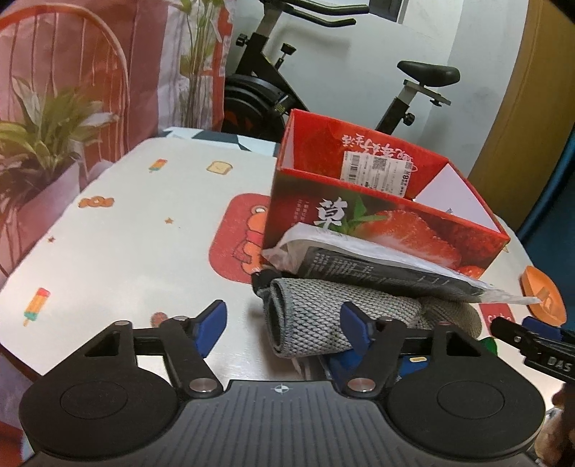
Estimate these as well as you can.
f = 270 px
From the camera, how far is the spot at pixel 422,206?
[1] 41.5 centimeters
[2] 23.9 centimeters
2

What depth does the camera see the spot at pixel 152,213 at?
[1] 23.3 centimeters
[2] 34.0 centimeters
2

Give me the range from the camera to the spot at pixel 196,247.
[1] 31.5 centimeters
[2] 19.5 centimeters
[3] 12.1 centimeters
1

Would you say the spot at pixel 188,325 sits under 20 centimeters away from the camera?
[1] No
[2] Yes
2

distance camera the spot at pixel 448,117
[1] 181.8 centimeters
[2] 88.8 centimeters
2

